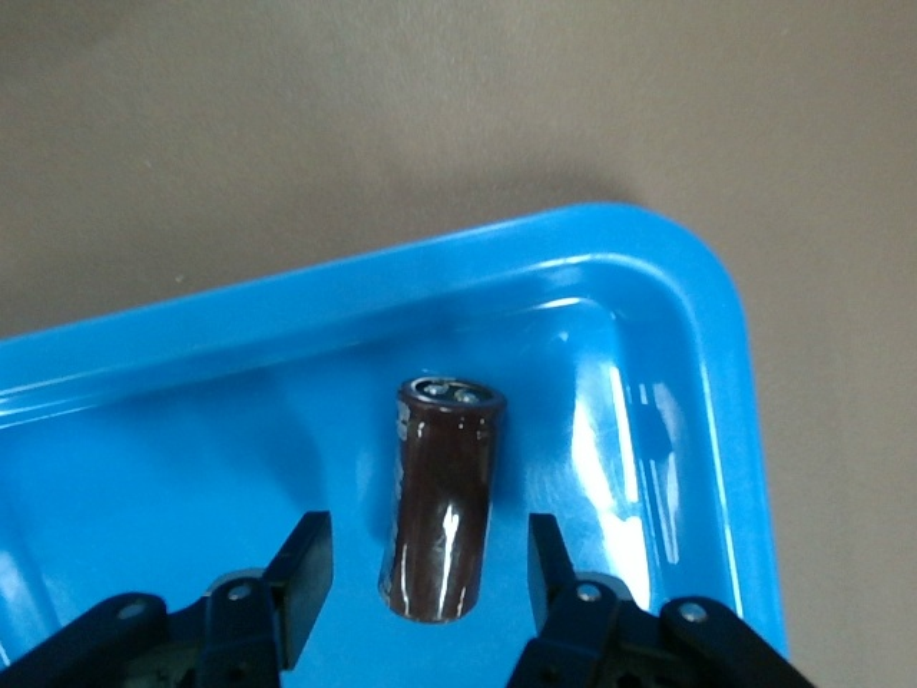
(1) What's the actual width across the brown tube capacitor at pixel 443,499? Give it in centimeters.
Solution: 2.4 centimeters
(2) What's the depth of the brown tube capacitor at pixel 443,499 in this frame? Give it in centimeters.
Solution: 13.8 centimeters
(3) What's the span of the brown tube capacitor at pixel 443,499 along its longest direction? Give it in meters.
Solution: 0.065 meters
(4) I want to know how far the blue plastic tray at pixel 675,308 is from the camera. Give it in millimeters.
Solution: 134 millimeters
